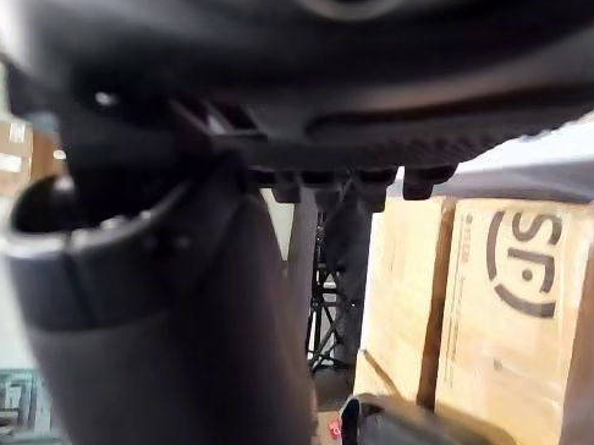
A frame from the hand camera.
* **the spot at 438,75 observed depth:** 5 centimeters.
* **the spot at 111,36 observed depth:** 4 centimeters.
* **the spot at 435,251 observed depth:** 36 centimeters.
